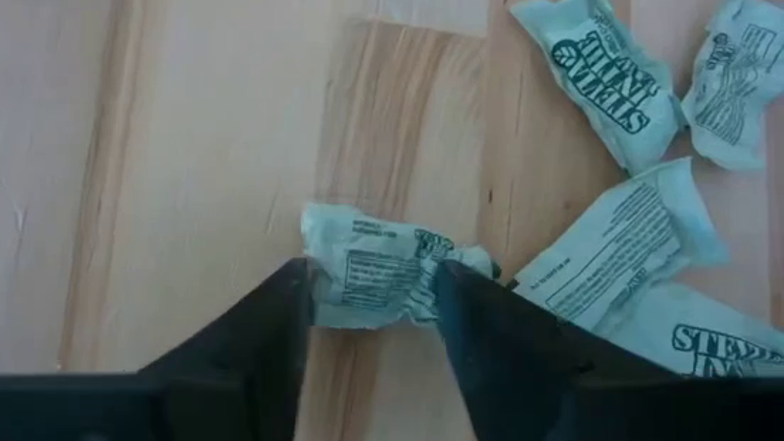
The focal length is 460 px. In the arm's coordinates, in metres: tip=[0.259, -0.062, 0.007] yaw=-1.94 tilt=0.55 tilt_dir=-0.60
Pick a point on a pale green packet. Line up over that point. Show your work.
Pale green packet: pixel (615, 81)
Going straight down, the gripper lands at: (375, 279)
Error right in the image ≈ 0.066 m
Error up in the image ≈ 0.051 m
Image right, in the arm's axes = (cos(yaw), sin(yaw)) = (cos(-1.94), sin(-1.94)) = (-0.361, -0.933)
Image up, in the arm's axes = (-sin(yaw), cos(yaw)) = (0.933, -0.361)
Move = error right * image right + error up * image up = 0.066 * (-0.361, -0.933) + 0.051 * (0.933, -0.361) = (0.024, -0.080) m
New position = tip + move = (0.259, -0.062) + (0.024, -0.080) = (0.283, -0.142) m
Length of the move = sqrt(0.024^2 + (-0.080)^2) = 0.084 m
Lined up already (within 0.02 m)? 0.084 >= 0.02, so no
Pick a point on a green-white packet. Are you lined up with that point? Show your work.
Green-white packet: pixel (737, 73)
Going straight down, the gripper lands at: (375, 279)
Error right in the image ≈ 0.108 m
Error up in the image ≈ 0.058 m
Image right, in the arm's axes = (cos(yaw), sin(yaw)) = (cos(-1.94), sin(-1.94)) = (-0.361, -0.933)
Image up, in the arm's axes = (-sin(yaw), cos(yaw)) = (0.933, -0.361)
Move = error right * image right + error up * image up = 0.108 * (-0.361, -0.933) + 0.058 * (0.933, -0.361) = (0.015, -0.122) m
New position = tip + move = (0.259, -0.062) + (0.015, -0.122) = (0.274, -0.184) m
Length of the move = sqrt(0.015^2 + (-0.122)^2) = 0.123 m
Lined up (within 0.02 m)? 0.123 >= 0.02, so no
